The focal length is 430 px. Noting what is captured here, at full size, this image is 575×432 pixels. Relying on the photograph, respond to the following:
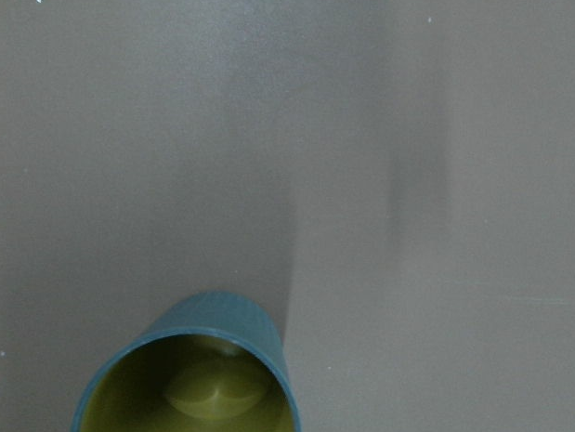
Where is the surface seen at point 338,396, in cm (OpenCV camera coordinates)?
(3.0, 10.7, 25.5)

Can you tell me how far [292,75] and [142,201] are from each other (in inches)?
4.43

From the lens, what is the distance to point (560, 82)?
0.862ft

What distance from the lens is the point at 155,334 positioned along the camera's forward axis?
0.159 meters

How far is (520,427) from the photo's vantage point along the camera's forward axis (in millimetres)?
263

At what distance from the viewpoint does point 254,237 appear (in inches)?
9.84

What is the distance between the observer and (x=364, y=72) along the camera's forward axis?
0.254 m

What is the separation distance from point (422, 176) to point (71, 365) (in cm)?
23.1

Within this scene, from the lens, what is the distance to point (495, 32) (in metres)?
0.259

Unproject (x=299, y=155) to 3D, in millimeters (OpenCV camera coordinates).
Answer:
(7, -35, 251)

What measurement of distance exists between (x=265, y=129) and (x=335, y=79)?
5.1 cm

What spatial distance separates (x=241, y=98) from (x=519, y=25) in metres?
0.175

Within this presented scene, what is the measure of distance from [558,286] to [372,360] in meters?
0.125

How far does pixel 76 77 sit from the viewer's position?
0.242m

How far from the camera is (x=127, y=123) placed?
244mm

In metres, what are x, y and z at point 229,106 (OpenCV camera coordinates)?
(-0.033, -0.063, 0.248)

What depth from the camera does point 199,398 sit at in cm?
24.8

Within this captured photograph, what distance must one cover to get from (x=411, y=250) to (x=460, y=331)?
0.190ft
